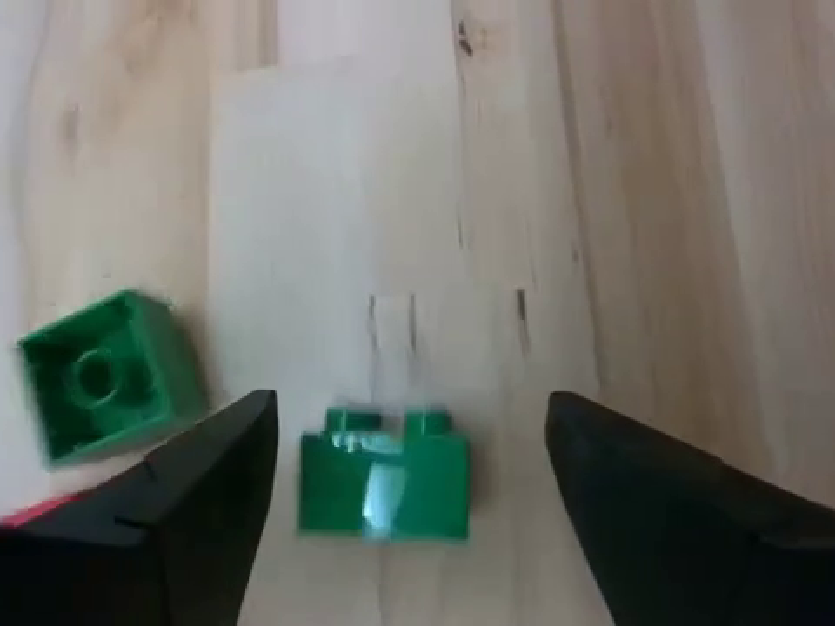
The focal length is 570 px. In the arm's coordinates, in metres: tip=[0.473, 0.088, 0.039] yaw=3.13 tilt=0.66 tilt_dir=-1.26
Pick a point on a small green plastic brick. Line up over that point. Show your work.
Small green plastic brick: pixel (383, 482)
Where the gripper would land: (434, 426)
Error right in the picture ≈ -0.008 m
Error up in the picture ≈ -0.012 m
Picture right, in the arm's axes = (cos(yaw), sin(yaw)) = (cos(3.13), sin(3.13)) = (-1.000, 0.012)
Picture up, in the arm's axes = (-sin(yaw), cos(yaw)) = (-0.012, -1.000)
Move = error right * picture right + error up * picture up = -0.008 * (-1.000, 0.012) + (-0.012) * (-0.012, -1.000) = (0.008, 0.012) m
Target = tip + move = (0.473, 0.088) + (0.008, 0.012) = (0.481, 0.100) m
Length of the move = sqrt(0.008^2 + 0.012^2) = 0.014 m
Already lined up (within 0.02 m)? 0.014 < 0.02, so yes
